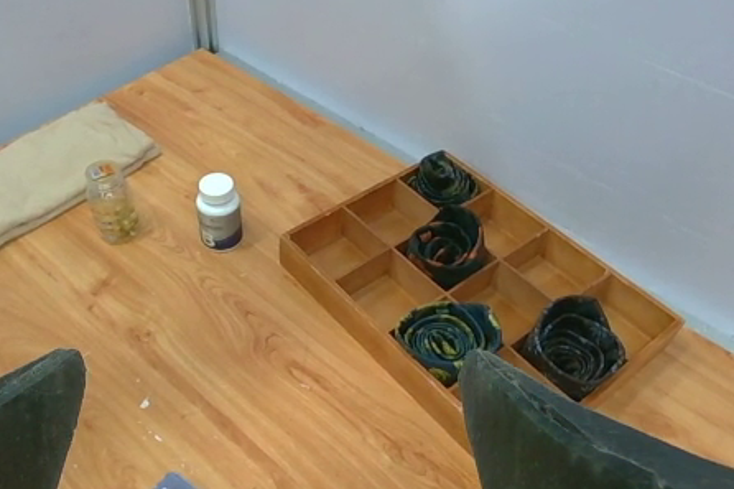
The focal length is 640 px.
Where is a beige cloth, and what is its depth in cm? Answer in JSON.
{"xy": [30, 181], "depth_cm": 81.2}
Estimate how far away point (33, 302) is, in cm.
71.4
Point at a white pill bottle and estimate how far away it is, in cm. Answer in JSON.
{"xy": [216, 198], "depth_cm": 71.1}
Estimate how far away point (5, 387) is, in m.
0.119
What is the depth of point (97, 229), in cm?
78.9
